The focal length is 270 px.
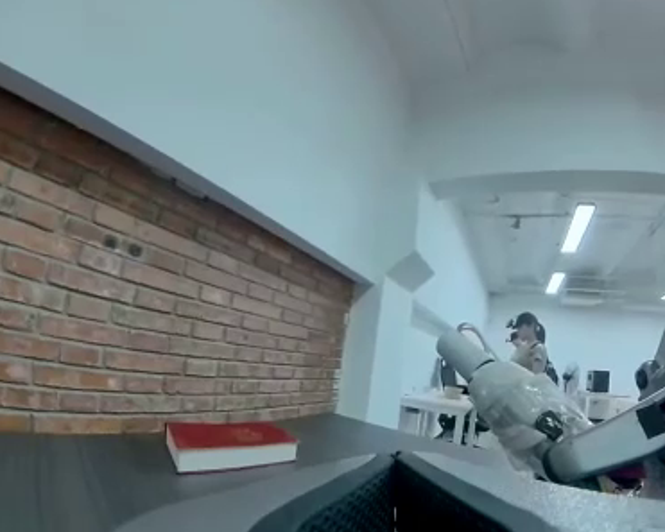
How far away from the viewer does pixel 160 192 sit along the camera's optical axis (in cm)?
79.8

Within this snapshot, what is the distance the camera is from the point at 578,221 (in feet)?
7.633

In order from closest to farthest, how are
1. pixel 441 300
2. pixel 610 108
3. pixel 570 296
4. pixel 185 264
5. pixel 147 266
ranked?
pixel 147 266, pixel 185 264, pixel 610 108, pixel 441 300, pixel 570 296

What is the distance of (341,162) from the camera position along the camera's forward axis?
129.3 cm

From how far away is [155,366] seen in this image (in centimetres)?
73.1

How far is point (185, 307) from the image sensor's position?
2.746 ft

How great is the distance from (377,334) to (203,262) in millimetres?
898

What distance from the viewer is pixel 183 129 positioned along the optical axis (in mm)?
719

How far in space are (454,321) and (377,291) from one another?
1843 mm

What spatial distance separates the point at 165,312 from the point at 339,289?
0.872 metres

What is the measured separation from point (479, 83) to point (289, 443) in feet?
8.008

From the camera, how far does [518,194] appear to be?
2.706 meters

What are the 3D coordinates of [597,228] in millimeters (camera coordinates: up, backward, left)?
(741, -2811, -3765)

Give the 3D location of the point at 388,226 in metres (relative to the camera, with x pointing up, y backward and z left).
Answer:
(0.234, -1.557, -0.314)

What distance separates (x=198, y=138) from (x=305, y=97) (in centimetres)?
55.6

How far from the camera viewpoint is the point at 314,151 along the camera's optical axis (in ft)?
3.775

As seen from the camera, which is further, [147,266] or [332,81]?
[332,81]

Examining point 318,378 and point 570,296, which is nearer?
point 318,378

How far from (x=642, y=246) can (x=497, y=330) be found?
3251 millimetres

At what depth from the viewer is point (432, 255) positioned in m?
1.643

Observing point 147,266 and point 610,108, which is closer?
point 147,266

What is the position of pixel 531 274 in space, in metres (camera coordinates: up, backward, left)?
(-0.053, -4.465, -3.902)

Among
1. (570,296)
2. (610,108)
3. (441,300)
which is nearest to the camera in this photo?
(610,108)
